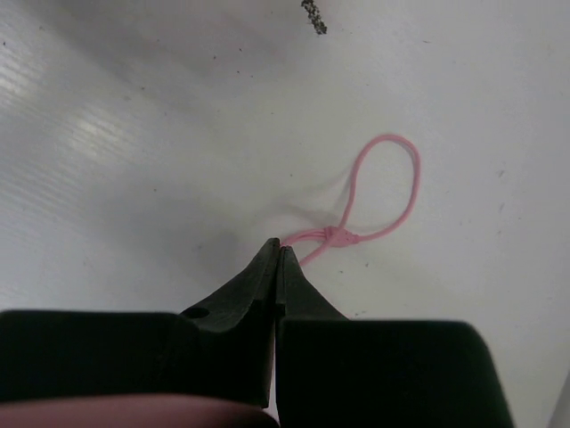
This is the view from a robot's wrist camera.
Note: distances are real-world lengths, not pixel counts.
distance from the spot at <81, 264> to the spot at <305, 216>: 16 centimetres.
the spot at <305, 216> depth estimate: 28 centimetres.
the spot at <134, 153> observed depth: 23 centimetres.
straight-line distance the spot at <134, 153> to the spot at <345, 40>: 19 centimetres.
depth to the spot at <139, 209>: 23 centimetres.
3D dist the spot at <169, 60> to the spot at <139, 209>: 10 centimetres.
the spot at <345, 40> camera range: 28 centimetres.
